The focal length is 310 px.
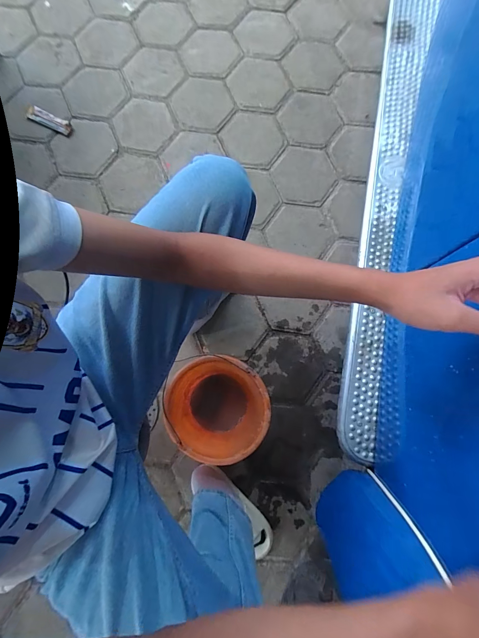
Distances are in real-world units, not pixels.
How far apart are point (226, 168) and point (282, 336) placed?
564 millimetres

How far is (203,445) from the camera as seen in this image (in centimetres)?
75.1

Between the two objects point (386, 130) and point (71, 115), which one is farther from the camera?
point (71, 115)

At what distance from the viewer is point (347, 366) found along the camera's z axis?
647 millimetres

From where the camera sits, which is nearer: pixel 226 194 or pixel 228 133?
pixel 226 194

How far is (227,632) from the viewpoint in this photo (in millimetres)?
295

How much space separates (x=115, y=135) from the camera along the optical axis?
1.017 m

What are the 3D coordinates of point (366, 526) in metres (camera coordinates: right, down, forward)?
(0.204, 0.333, 0.494)

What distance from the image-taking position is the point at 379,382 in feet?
2.096

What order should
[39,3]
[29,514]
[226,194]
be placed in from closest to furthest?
1. [29,514]
2. [226,194]
3. [39,3]

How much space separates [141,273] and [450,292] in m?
0.329

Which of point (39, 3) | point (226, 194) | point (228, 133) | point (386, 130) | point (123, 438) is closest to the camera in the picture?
point (226, 194)

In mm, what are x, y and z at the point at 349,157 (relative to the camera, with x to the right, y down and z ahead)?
(353, -522, 996)

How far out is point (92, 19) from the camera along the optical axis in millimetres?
1122

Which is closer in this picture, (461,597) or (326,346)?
(461,597)

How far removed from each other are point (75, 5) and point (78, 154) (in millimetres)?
637

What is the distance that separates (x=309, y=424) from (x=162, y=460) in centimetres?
41.8

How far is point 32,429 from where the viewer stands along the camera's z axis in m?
0.337

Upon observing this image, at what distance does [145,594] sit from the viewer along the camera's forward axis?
1.324ft

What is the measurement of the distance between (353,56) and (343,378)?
45.98 inches

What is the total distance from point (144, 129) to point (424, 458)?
1.219m

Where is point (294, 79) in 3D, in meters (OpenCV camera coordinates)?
(0.187, -0.817, 1.052)

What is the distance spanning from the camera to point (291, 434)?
0.865 metres
